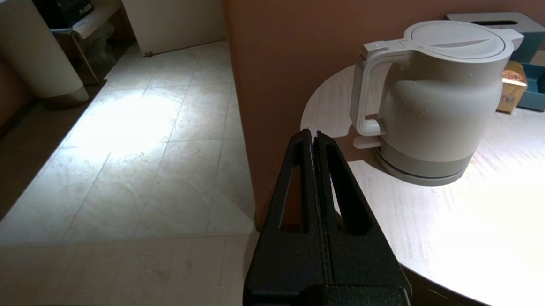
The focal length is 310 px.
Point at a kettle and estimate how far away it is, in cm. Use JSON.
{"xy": [450, 56], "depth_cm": 34.0}
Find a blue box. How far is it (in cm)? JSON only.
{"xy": [543, 77], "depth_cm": 58.5}
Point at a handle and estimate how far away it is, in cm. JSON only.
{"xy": [381, 52], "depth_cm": 36.1}
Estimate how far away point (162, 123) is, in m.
1.856
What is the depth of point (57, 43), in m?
1.921
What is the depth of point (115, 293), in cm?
115.1
